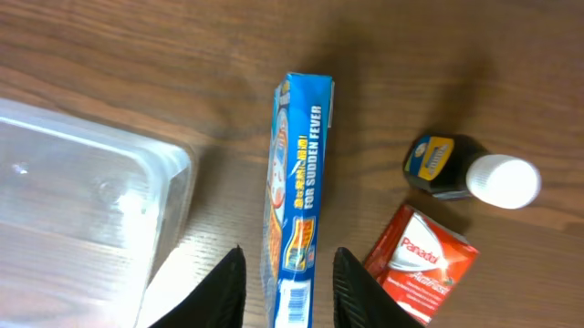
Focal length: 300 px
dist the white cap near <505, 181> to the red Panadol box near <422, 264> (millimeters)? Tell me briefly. About 115 mm.
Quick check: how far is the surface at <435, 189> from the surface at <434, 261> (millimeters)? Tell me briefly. Close to 74 mm.
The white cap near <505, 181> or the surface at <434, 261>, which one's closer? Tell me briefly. Looks like the white cap near <505, 181>.
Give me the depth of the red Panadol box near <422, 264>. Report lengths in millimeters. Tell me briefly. It's 252 mm away.
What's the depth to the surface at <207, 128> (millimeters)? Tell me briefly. Approximately 268 mm.
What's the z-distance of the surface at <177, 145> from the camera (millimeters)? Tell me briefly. It's 270 mm away.
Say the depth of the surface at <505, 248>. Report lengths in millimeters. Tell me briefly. Around 291 mm.
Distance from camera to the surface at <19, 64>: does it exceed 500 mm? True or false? False.
